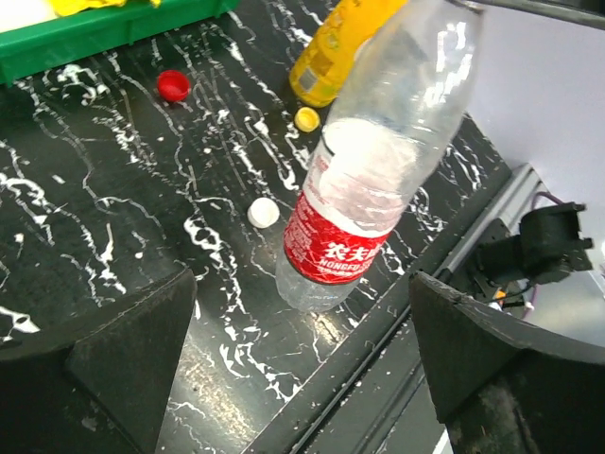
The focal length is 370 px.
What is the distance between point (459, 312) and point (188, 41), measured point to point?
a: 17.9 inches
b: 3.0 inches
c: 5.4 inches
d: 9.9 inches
a
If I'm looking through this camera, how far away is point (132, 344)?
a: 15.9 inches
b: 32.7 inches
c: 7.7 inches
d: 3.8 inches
d
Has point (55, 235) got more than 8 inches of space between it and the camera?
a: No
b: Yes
b
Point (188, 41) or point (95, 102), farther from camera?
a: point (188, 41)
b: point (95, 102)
a
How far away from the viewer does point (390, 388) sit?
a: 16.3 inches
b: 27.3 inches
a
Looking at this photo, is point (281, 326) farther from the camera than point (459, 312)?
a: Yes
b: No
a
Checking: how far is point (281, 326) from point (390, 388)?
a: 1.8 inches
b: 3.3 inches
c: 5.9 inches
c
